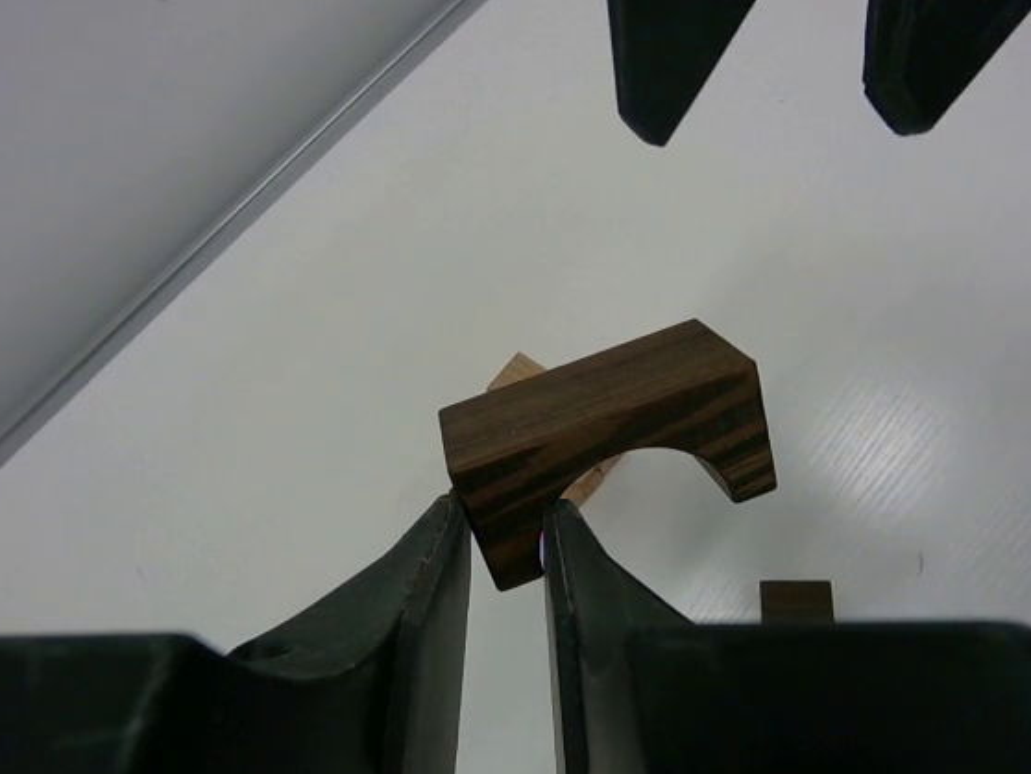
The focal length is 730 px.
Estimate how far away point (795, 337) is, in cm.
44.7
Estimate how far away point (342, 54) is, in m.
0.69
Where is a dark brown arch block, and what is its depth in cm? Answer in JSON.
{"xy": [673, 388], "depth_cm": 13.1}
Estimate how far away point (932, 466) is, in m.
0.40
